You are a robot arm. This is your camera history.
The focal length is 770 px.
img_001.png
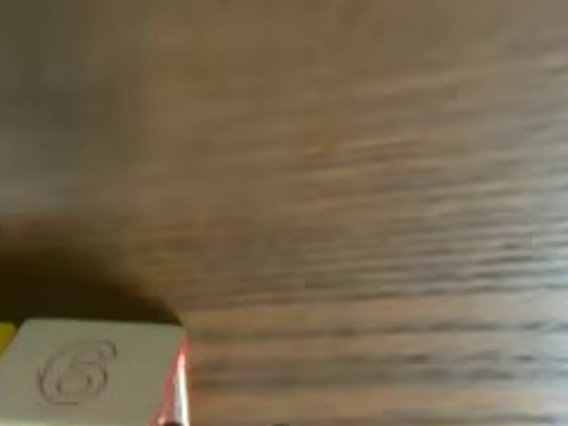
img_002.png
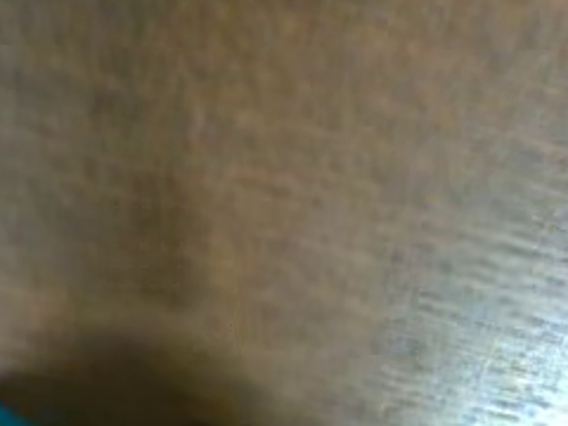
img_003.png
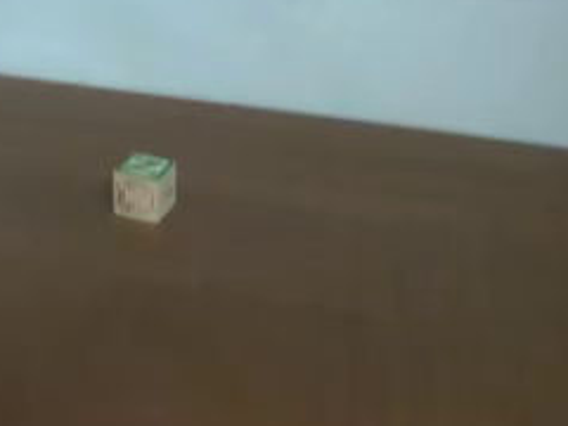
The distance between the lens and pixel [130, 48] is 0.625m.
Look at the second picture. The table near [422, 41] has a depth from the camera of 0.097m.
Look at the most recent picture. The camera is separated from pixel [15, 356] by 0.358m.
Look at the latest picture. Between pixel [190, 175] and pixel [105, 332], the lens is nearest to pixel [105, 332].
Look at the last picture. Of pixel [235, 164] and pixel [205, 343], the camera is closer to pixel [205, 343].
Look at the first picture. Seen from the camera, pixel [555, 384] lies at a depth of 0.143m.
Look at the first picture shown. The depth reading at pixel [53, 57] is 0.122m.
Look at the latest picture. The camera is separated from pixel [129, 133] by 0.573m.
